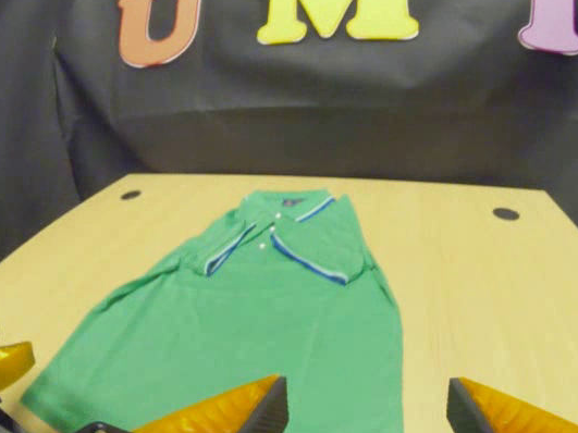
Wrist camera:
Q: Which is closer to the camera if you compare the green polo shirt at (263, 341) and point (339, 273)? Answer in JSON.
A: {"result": "green polo shirt at (263, 341)"}
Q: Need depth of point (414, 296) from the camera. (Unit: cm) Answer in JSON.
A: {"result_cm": 40.2}
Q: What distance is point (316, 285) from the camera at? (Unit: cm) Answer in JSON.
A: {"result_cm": 43.9}
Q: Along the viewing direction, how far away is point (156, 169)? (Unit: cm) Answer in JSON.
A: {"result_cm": 92.4}
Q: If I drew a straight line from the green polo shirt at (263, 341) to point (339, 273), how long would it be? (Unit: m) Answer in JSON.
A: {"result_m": 0.144}
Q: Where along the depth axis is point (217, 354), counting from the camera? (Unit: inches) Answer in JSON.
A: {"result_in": 13.8}
